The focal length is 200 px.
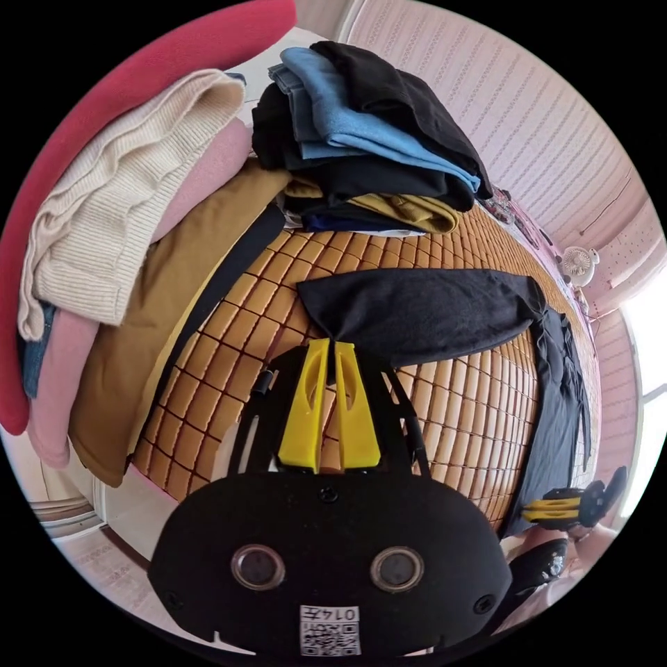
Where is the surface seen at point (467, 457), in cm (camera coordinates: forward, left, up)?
(19.0, -16.7, -14.8)

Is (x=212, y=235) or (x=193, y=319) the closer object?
(x=212, y=235)

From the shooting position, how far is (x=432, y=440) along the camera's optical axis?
0.625 feet

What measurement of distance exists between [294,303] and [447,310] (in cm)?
21.3

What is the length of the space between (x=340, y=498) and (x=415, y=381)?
18.9 cm

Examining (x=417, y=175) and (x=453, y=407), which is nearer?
(x=417, y=175)

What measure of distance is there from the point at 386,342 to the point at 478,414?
0.166 metres

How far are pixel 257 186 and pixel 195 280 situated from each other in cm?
10.5

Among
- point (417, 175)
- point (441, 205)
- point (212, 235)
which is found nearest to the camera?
point (212, 235)

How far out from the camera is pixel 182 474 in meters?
0.133

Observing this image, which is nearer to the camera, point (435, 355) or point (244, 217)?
point (244, 217)

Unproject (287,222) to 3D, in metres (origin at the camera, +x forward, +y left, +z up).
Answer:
(0.246, 0.069, 0.168)

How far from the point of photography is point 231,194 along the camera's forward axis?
13.5 centimetres

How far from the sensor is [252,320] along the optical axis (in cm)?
20.1

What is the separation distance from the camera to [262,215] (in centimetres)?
18.7

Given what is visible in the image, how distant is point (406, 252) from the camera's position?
0.287 m

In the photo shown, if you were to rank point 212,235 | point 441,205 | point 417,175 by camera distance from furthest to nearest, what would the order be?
1. point 441,205
2. point 417,175
3. point 212,235

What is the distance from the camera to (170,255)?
111 millimetres

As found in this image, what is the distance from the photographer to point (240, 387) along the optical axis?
6.98 inches

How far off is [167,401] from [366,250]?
31.8 cm

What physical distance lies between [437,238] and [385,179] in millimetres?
227

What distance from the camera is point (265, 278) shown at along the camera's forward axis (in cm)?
22.1

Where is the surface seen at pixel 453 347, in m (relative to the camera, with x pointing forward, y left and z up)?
(0.236, -0.157, -0.010)
